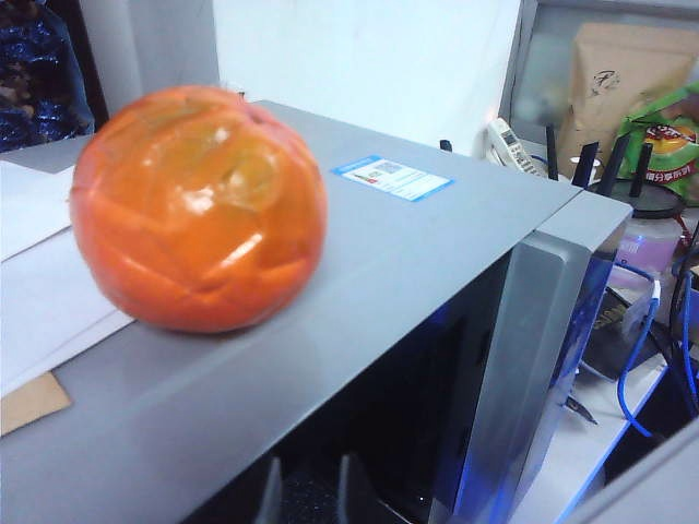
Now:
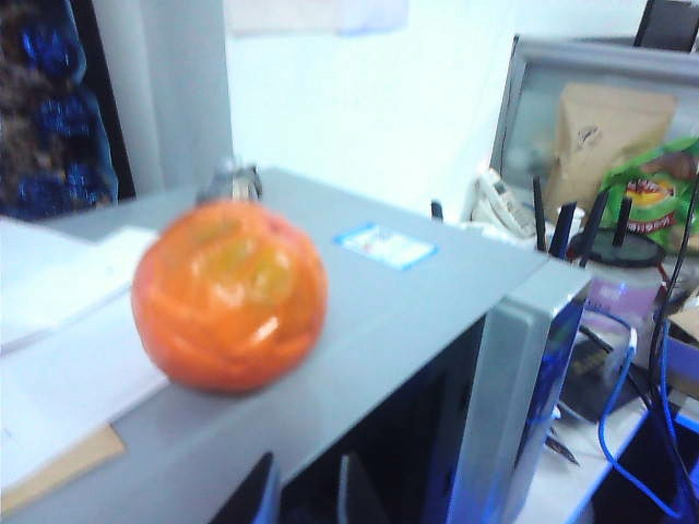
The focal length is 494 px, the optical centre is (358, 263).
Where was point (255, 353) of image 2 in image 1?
[231, 277]
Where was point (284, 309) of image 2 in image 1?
[268, 219]
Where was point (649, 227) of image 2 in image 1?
[668, 177]
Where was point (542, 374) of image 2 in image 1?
[574, 320]
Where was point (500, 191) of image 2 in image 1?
[509, 141]
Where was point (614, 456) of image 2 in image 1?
[632, 414]
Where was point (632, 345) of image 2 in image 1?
[656, 297]
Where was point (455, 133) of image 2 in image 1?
[463, 77]
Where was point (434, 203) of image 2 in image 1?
[443, 140]
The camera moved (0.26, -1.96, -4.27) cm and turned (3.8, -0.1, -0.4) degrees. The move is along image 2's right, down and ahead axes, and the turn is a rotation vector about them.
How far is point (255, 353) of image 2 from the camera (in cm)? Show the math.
Match in image 1: (231, 277)
Lens distortion: small
Without the rotation = (231, 277) rotated by (-3.8, 0.1, 0.4) degrees = (231, 309)
Disparity in y = 309 - 353 = -44 px
Pixels from centre = 309 - 263 = 46 px
Depth = (focal length × move down - pixels from centre × move ahead) / disparity = (494 × (-1.96) - 46 × (-4.27)) / (-44) = (-968.24 - (-196.42)) / (-44) = -771.82 / (-44) = 17.5 cm
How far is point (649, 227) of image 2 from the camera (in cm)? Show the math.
Match in image 1: (668, 177)
Lens distortion: small
Without the rotation = (668, 177) rotated by (-3.8, 0.1, 0.4) degrees = (667, 212)
Disparity in x = 667 - 649 = 18 px
Pixels from centre = 667 - 358 = 309 px
Depth = (focal length × move right - pixels from centre × move ahead) / disparity = (494 × 0.26 - 309 × (-4.27)) / 18 = (128.44 - (-1319.43)) / 18 = 1447.87 / 18 = 80.4 cm
